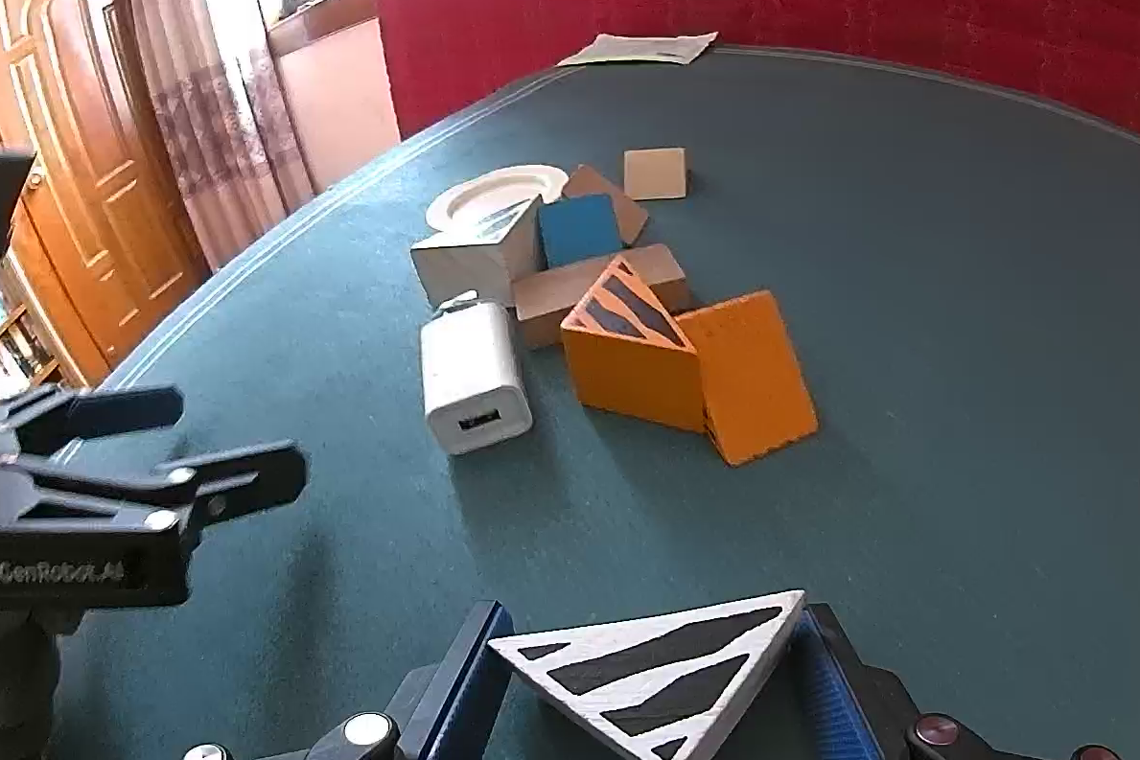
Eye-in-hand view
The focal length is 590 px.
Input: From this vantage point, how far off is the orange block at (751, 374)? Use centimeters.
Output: 15.9cm
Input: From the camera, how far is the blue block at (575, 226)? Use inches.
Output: 8.6in
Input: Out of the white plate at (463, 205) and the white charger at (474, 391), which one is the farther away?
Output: The white plate
